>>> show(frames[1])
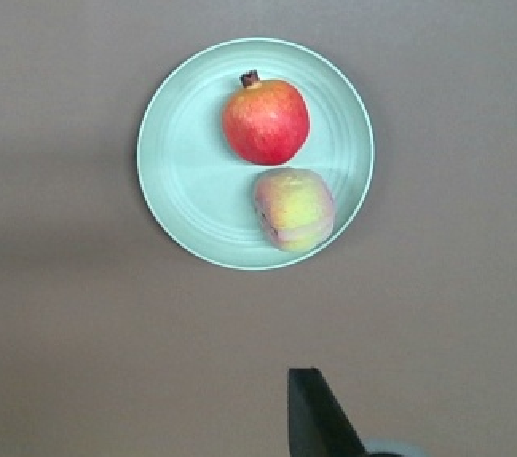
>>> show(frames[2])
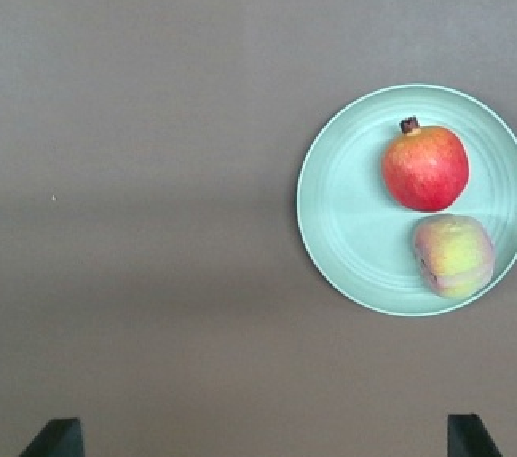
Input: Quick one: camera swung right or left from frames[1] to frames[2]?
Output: Left
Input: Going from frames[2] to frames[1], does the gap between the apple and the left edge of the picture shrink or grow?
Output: Shrink
